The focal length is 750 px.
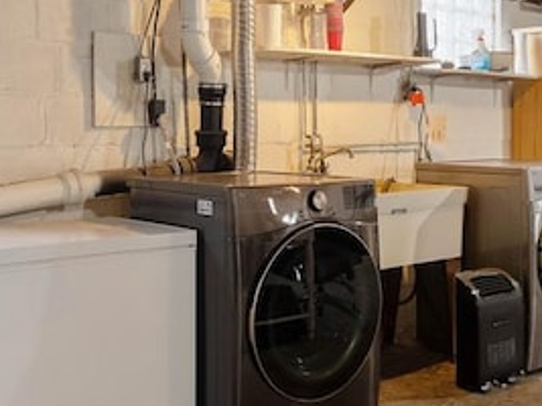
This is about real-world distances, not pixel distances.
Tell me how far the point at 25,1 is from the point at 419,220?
1.95 meters

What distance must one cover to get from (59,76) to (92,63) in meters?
0.15

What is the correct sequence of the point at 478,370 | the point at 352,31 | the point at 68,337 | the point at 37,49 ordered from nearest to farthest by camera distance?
the point at 68,337, the point at 37,49, the point at 478,370, the point at 352,31

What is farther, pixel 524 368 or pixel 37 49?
pixel 524 368

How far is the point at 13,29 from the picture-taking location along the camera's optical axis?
2.71 m

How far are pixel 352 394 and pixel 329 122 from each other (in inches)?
62.0

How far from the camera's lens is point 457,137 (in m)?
4.56

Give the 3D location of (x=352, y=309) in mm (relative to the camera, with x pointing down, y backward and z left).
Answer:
(371, -2673, -284)

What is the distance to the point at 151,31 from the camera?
3.09 m

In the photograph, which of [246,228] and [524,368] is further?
[524,368]

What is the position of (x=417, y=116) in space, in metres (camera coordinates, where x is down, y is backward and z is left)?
(-0.49, -4.27, -0.83)

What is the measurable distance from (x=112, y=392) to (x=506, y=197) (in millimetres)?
2170

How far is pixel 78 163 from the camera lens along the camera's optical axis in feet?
9.58

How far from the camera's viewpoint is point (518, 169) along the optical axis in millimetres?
3550

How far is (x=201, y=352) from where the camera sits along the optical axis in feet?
8.03

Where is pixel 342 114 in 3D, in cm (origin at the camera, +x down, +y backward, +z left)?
(-46, -386, -36)

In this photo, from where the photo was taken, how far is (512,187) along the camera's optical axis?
357cm

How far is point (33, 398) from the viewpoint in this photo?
207cm

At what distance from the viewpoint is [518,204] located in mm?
3548

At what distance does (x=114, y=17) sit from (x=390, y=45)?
172cm

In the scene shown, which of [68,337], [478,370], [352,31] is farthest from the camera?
[352,31]

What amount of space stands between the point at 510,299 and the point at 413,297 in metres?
0.76

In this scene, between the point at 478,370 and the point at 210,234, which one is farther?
the point at 478,370
